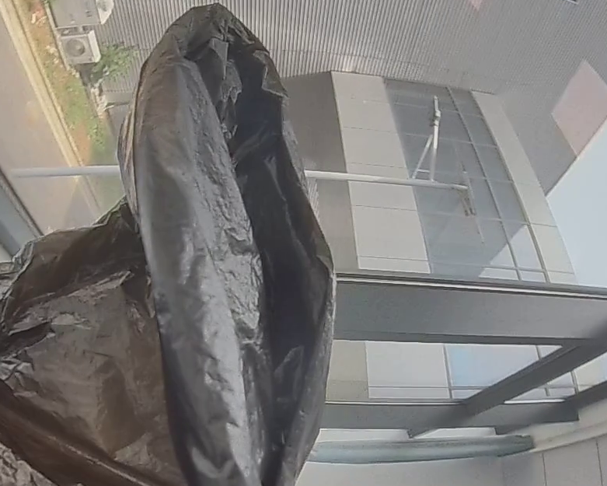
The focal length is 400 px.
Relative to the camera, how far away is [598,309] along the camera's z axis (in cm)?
113.0

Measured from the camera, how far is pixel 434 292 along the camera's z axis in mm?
1057

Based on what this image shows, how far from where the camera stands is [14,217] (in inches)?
29.35

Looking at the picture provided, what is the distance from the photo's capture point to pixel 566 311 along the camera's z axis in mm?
1118

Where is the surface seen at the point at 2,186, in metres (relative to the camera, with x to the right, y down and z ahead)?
(-0.610, -0.136, 0.694)

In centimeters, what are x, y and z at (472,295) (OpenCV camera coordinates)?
(46.1, 13.2, 106.9)

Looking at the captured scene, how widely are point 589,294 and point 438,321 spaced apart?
0.496m

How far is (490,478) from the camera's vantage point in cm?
270.3

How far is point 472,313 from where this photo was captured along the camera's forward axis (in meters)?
1.076

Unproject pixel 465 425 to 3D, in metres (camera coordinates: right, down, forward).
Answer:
(1.078, 1.142, 2.391)

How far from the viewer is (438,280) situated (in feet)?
3.486

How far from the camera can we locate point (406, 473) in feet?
8.712

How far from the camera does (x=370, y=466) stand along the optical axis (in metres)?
2.646
